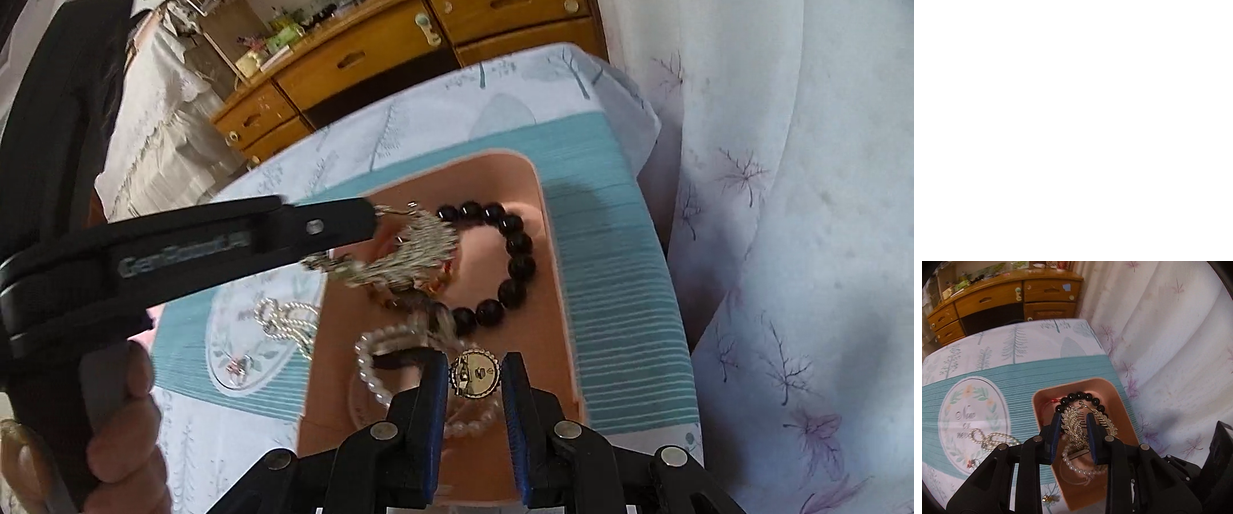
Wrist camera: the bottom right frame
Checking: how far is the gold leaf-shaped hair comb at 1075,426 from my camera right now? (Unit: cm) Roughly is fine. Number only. 16
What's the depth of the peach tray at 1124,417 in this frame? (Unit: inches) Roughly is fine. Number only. 7
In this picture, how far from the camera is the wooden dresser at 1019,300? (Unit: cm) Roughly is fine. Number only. 54
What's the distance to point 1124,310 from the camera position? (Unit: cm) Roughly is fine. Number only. 35
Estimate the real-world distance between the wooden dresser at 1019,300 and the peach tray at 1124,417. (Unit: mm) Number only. 781
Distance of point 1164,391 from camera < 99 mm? no
